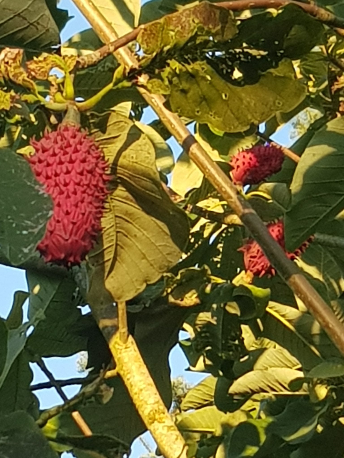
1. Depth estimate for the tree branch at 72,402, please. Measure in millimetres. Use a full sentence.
The tree branch at 72,402 has a depth from the camera of 1161 millimetres.
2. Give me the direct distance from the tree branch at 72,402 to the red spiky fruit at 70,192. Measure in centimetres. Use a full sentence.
The distance separating the tree branch at 72,402 and the red spiky fruit at 70,192 is roughly 19 centimetres.
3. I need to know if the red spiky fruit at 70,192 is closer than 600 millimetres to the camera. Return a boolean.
false
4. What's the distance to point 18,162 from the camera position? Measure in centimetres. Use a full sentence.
The z-distance from the camera to point 18,162 is 98 centimetres.
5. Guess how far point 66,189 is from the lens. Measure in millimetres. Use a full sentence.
Along the camera's viewing axis, point 66,189 is 1053 millimetres out.
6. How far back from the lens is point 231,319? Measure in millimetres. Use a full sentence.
In this image, the depth of point 231,319 is roughly 1416 millimetres.
